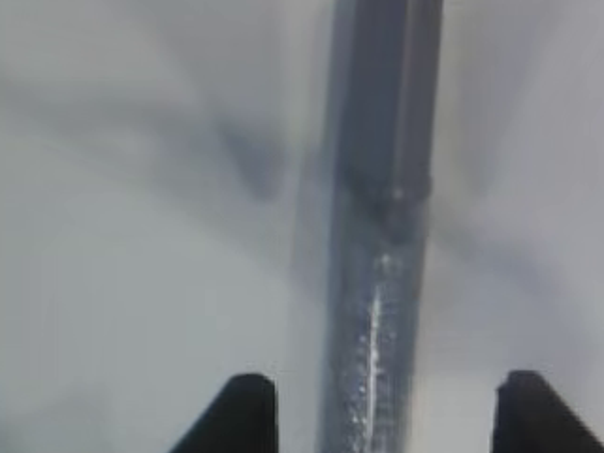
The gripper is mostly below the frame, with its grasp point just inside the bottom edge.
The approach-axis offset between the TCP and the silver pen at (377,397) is 29 mm.
